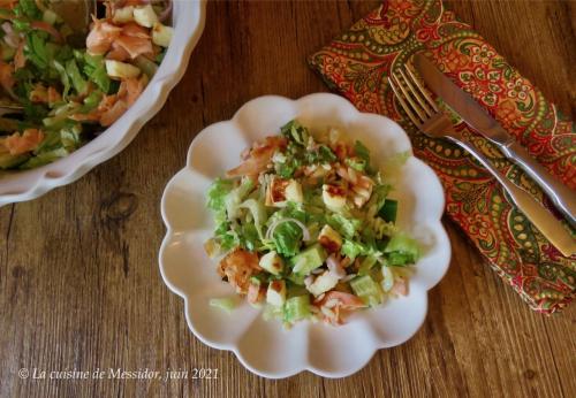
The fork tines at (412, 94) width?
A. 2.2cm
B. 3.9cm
A
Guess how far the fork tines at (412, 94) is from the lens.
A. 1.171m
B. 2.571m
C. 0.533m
C
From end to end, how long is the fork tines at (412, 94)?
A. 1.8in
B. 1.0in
A
